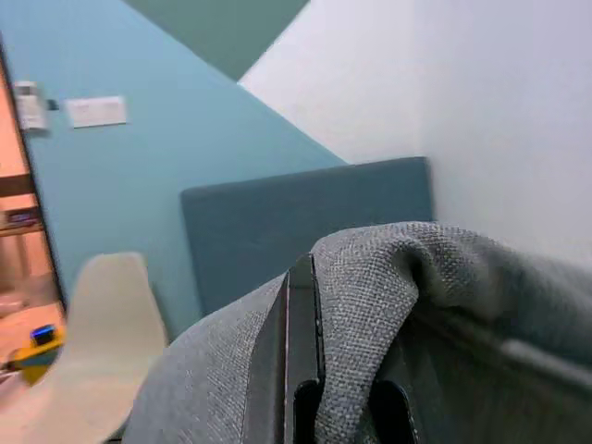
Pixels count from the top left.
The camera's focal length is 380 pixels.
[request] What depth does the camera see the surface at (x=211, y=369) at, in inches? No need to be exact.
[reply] Around 4 in.
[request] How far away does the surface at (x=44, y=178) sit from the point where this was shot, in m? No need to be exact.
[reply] Depth: 1.03 m.
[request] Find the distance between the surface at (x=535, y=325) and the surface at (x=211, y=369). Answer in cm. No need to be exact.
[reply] My estimate is 9 cm.
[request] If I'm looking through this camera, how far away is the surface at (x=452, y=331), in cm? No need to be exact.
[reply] Its depth is about 9 cm.
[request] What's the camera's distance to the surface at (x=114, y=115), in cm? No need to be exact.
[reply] Its depth is about 105 cm.
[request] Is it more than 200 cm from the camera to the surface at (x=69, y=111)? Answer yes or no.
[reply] no
